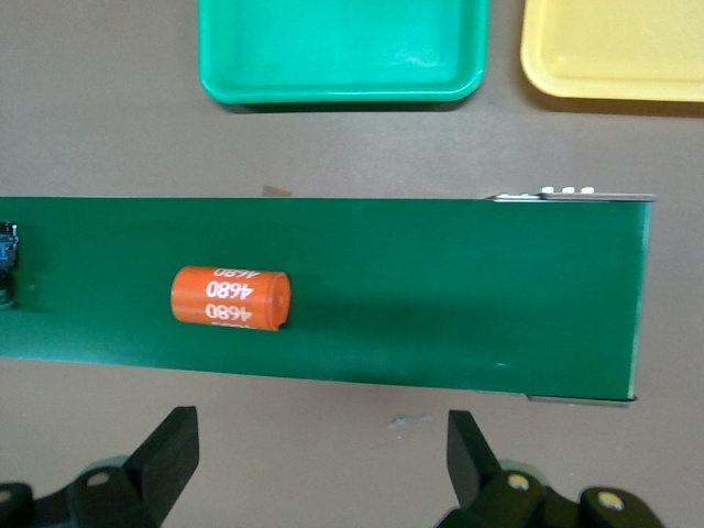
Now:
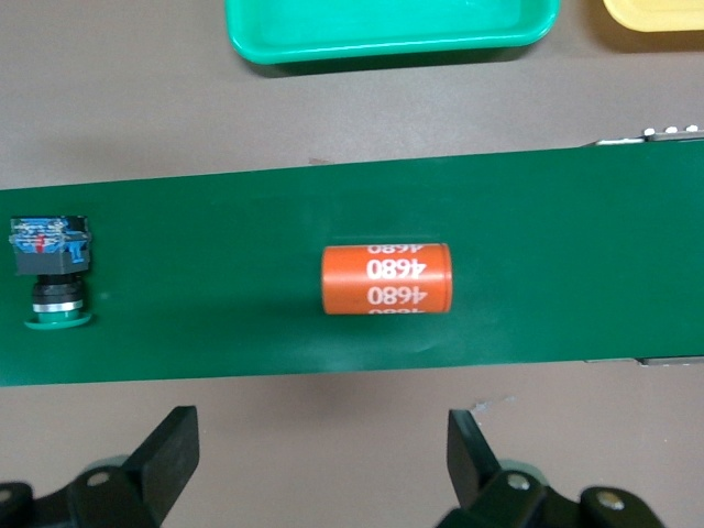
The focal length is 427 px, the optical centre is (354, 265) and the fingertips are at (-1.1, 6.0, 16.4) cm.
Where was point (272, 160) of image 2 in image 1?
[232, 184]
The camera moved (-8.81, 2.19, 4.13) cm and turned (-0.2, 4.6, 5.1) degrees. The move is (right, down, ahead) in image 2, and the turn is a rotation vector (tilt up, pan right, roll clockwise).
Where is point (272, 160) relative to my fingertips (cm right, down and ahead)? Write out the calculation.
In image 1: (232, 184)
Lens distortion: small
Corrected for the turn = (232, 184) rotated by (0.2, -4.6, -5.1) degrees = (187, 193)
Disparity in x = 187 - 272 = -85 px
Pixels from centre = 187 - 354 = -167 px
Depth = (focal length × move right - pixels from centre × move ahead) / disparity = (427 × (-8.81) - (-167) × 4.13) / (-85) = (-3761.87 - (-689.71)) / (-85) = -3072.16 / (-85) = 36.1 cm
Right of the camera = (x - centre x) × depth / focal length = (272 - 354) × 36.1 / 427 = -6.9 cm
Down from the camera = (y - centre y) × depth / focal length = (160 - 265) × 36.1 / 427 = -8.9 cm
From the fingertips = (right, down, depth) - fingertips = (-6.9, -8.9, 36.1) - (-1.1, 6.0, 16.4) = (-5.8, -14.9, 19.7) cm
If I closed now, would that point be between the fingertips? no
